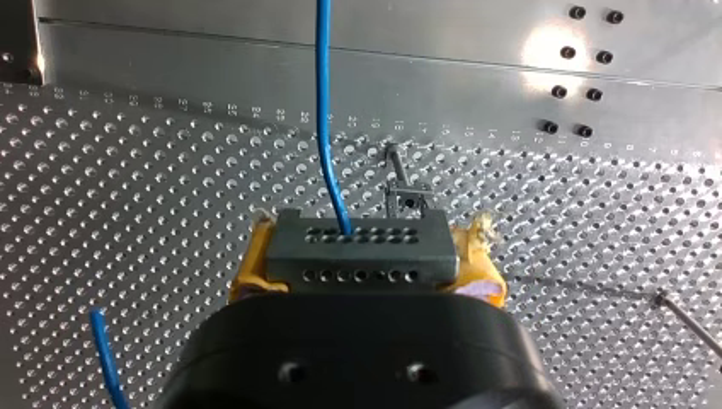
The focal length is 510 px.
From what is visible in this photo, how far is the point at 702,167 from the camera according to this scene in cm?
45.0

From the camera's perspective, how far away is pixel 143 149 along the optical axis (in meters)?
0.43

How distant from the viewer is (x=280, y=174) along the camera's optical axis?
0.45 meters

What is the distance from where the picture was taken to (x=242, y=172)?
1.468 ft

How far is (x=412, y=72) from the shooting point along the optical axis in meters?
0.41

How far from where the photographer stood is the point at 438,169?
1.465 ft

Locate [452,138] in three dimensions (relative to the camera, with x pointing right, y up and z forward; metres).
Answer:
(0.080, 0.062, 0.436)

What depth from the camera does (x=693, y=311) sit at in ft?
1.66

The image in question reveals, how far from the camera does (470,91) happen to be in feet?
1.38

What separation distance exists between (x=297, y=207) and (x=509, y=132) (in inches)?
7.74

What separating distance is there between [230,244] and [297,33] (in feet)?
0.65

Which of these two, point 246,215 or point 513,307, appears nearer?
point 246,215

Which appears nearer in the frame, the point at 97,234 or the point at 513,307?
the point at 97,234

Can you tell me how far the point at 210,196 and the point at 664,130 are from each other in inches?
15.63

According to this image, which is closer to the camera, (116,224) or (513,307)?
(116,224)

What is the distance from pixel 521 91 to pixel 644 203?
159mm

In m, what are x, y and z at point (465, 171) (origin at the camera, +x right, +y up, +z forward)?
(0.094, 0.035, 0.447)
